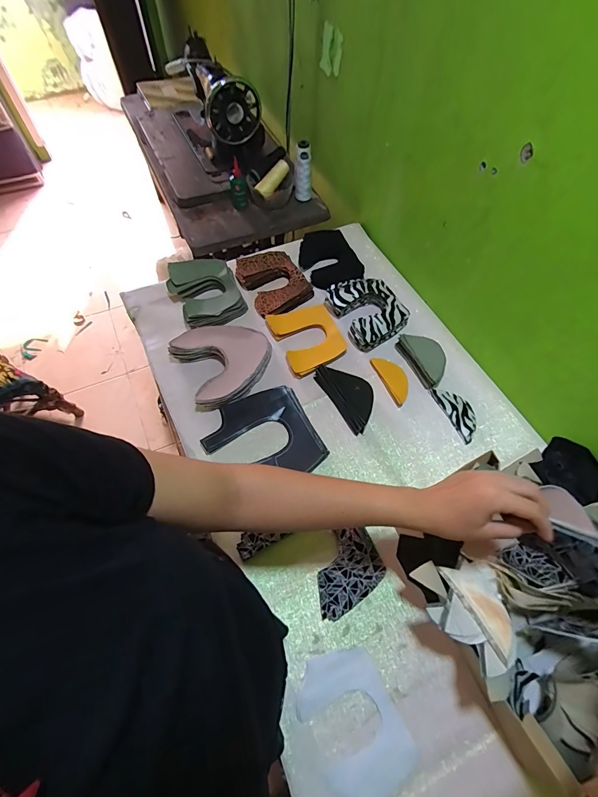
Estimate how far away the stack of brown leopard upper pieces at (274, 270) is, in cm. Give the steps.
Endpoints: (255, 254), (291, 311)
True span ≈ 15.1 cm
Apparent span = √((291 − 255)² + (311 − 254)²) = 67 px
Focal length ≈ 360 px
Depth = focal length × true span ÷ apparent span = 360 × 15.1 ÷ 67 = 81.1 cm
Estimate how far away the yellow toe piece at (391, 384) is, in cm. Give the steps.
Endpoints: (372, 358), (402, 406)
True span ≈ 11.0 cm
Apparent span = √((402 − 372)² + (406 − 358)²) = 57 px
Depth = focal length × true span ÷ apparent span = 360 × 11.0 ÷ 57 = 69.5 cm
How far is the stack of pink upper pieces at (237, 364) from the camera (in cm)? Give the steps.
Endpoints: (195, 394), (271, 355)
True span ≈ 16.4 cm
Apparent span = √((271 − 195)² + (394 − 355)²) = 85 px
Depth = focal length × true span ÷ apparent span = 360 × 16.4 ÷ 85 = 69.5 cm
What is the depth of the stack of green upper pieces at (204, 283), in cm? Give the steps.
Endpoints: (168, 293), (241, 293)
True span ≈ 15.6 cm
Apparent span = 241 − 168 = 73 px
Depth = focal length × true span ÷ apparent span = 360 × 15.6 ÷ 73 = 76.9 cm
